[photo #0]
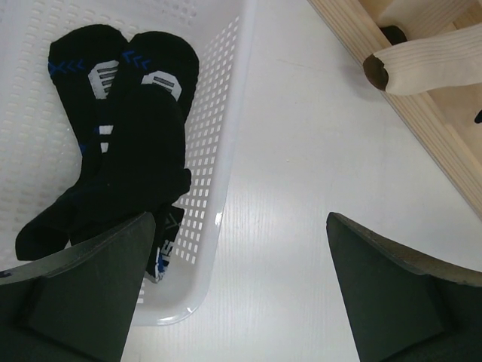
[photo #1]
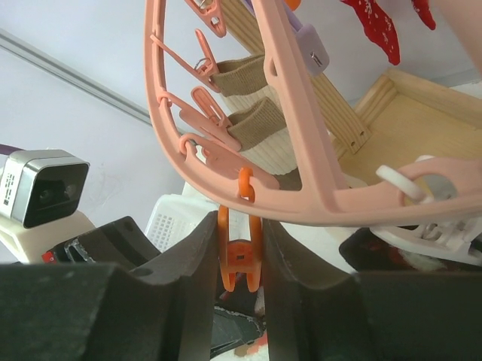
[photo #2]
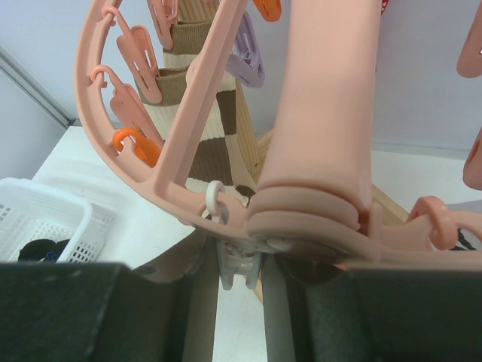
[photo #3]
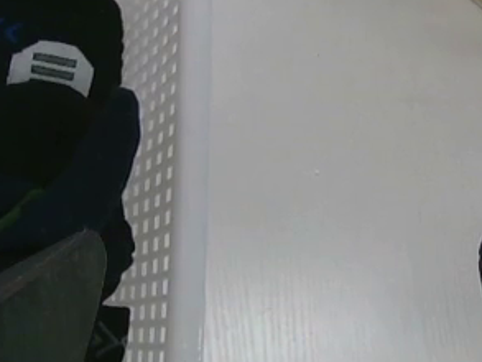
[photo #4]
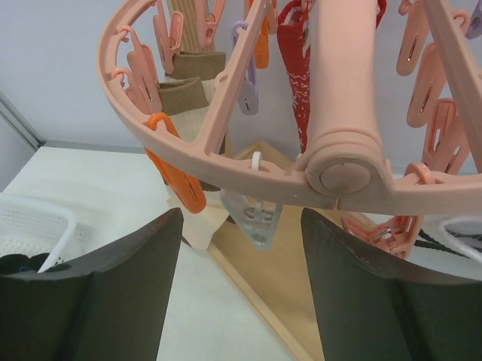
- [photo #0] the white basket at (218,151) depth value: 259 mm.
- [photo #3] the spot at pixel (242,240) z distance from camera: 394 mm.
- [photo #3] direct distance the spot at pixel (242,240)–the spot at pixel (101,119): 135 mm.
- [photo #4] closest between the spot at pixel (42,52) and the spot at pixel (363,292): The spot at pixel (363,292).
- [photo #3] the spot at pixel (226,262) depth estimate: 388 mm.
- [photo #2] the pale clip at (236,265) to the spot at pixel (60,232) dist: 599 mm.
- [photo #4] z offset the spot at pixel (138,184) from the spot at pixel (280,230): 114 mm.
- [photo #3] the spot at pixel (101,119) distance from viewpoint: 293 mm.
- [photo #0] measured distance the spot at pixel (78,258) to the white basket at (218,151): 181 mm.
